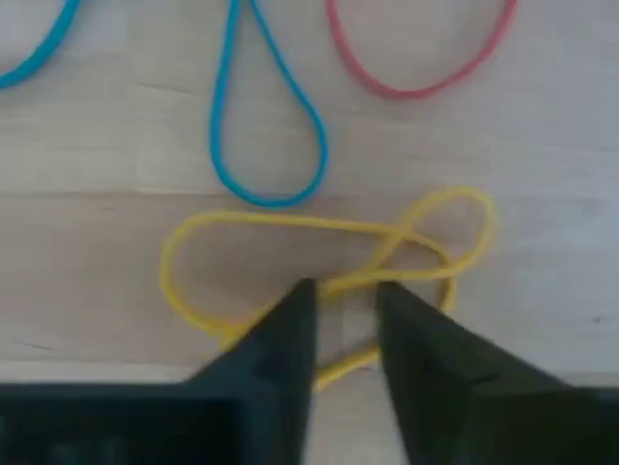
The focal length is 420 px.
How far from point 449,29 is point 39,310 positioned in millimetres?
113

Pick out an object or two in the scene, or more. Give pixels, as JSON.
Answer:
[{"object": "twisted yellow rubber band", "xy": [271, 221]}]

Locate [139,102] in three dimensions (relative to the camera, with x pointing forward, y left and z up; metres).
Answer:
(0.089, 0.036, 0.028)

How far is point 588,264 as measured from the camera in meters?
0.095

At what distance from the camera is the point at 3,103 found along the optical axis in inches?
3.55

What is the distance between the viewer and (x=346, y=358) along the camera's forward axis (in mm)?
101

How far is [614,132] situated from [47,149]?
0.404 feet

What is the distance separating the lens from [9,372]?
10.5 centimetres

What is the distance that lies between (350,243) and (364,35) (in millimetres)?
44

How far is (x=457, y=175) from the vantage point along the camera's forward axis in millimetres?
91

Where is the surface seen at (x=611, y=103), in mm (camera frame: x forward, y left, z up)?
(87, -63, 27)

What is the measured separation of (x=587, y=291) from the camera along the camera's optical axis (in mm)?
96

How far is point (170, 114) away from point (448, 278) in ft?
0.235

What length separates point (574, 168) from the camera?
90mm

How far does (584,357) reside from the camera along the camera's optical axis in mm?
100
